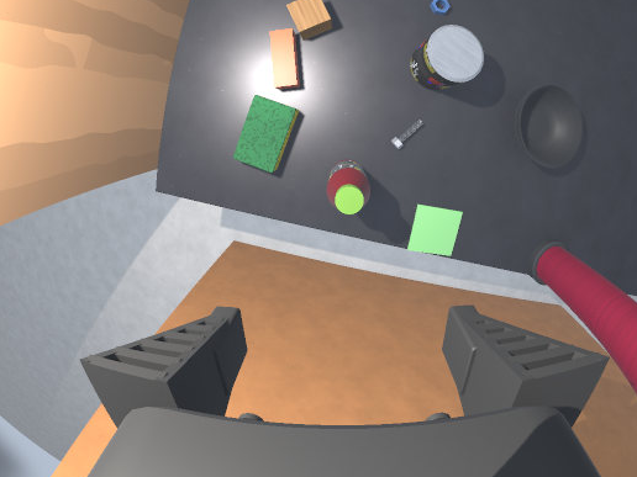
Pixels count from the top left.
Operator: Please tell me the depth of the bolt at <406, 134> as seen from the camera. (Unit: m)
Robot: 0.438 meters
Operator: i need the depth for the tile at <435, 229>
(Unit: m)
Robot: 0.493 meters
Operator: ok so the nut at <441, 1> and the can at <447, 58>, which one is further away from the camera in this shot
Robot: The nut
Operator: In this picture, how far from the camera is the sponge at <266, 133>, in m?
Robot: 0.431 meters
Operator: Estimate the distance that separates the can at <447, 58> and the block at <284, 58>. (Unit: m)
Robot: 0.221 meters
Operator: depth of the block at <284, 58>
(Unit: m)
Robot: 0.395 meters
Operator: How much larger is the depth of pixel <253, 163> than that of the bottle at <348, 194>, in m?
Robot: 0.120 meters
